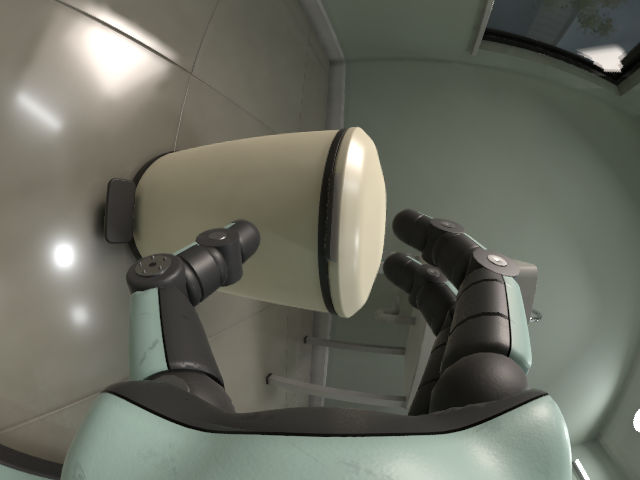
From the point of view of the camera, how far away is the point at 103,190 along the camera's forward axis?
27.4 centimetres

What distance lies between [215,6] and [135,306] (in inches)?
27.98

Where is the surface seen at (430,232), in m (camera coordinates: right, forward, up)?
(0.058, 0.121, 0.004)

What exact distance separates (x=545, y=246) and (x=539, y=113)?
0.784 m

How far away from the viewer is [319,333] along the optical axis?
1.344 metres

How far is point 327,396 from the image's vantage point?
0.758 m

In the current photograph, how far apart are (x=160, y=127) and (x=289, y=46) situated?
28.46 inches

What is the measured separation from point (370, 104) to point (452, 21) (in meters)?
0.675

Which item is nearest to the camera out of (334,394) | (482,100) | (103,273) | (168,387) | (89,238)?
(168,387)

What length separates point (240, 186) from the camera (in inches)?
9.64

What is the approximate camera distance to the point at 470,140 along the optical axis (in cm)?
107.3

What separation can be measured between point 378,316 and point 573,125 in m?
1.676

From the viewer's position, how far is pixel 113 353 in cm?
28.6

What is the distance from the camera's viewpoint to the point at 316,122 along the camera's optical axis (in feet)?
3.786

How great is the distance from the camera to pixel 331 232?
19.1 centimetres

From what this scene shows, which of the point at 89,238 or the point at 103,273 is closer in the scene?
the point at 89,238

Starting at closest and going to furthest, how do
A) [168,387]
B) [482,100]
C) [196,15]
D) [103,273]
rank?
[168,387]
[103,273]
[196,15]
[482,100]

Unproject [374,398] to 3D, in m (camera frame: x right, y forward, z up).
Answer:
(0.185, 0.708, -0.538)

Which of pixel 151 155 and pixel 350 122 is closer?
pixel 151 155

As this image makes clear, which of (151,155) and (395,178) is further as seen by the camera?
(395,178)

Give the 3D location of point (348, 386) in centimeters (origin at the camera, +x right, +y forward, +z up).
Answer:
(17.3, 131.5, -88.7)

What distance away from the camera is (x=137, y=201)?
0.304 meters

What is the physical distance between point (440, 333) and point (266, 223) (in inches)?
7.14
